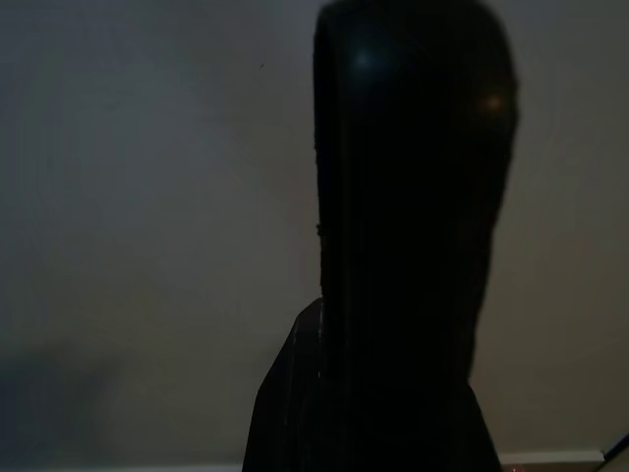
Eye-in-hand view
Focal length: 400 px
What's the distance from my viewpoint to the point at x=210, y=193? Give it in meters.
The point at x=210, y=193 sits about 0.345 m away.

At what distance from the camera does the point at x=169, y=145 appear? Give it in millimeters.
Somewhere near 317 mm.

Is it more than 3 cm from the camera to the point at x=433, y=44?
yes

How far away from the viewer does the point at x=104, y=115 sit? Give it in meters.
That's 0.298 m.

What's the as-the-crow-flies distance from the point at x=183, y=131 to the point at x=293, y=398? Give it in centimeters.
Looks like 28.4 cm.

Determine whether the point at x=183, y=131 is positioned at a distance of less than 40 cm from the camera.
yes

